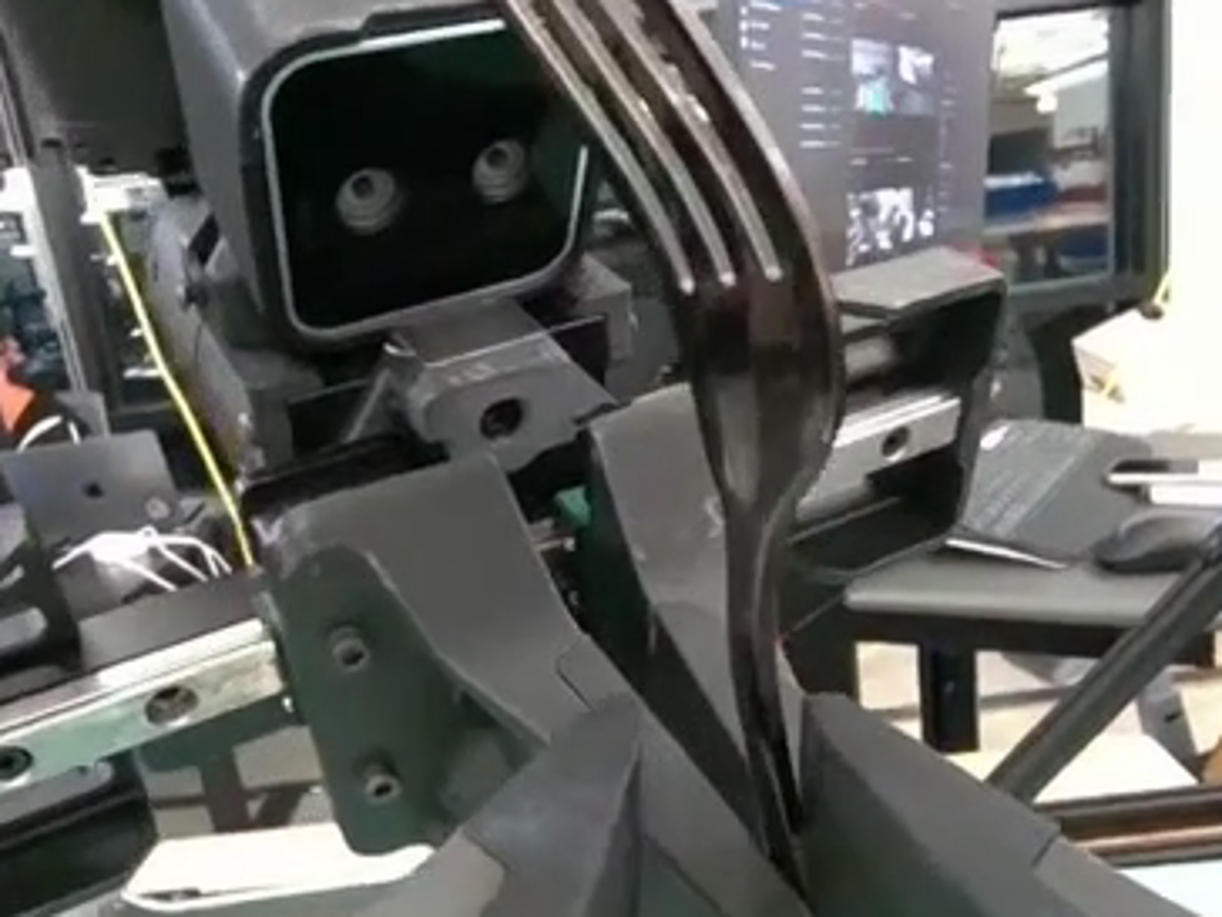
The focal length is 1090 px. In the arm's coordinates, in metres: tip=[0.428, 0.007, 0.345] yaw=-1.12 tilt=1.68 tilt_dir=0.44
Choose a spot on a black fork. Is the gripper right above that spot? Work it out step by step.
Black fork: pixel (746, 438)
Going straight down, the gripper lands at: (728, 882)
Error right in the picture ≈ 0.005 m
Error up in the picture ≈ -0.003 m
Picture right, in the arm's axes = (cos(yaw), sin(yaw)) = (cos(-1.12), sin(-1.12)) = (0.436, -0.900)
Picture up, in the arm's axes = (-sin(yaw), cos(yaw)) = (0.900, 0.436)
Move = error right · picture right + error up · picture up = 0.005 · (0.436, -0.900) + (-0.003) · (0.900, 0.436) = (-0.001, -0.006) m
New position = tip + move = (0.428, 0.007) + (-0.001, -0.006) = (0.427, 0.001) m
Distance to move = √((-0.001)² + (-0.006)²) = 0.006 m
Lined up (within 0.02 m)? 0.006 < 0.02, so yes
